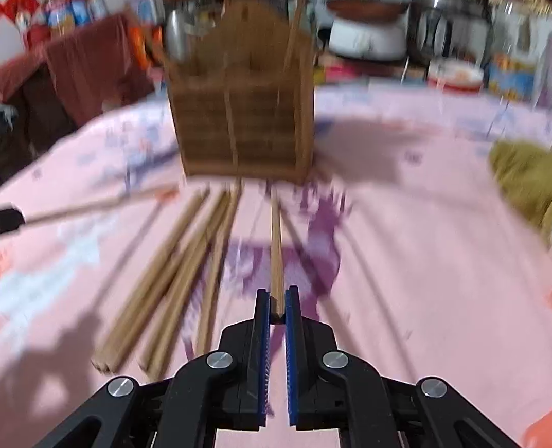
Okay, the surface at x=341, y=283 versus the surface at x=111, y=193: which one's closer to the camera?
the surface at x=341, y=283
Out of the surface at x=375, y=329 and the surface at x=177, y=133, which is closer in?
the surface at x=375, y=329
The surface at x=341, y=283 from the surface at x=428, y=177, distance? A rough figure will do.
17 cm
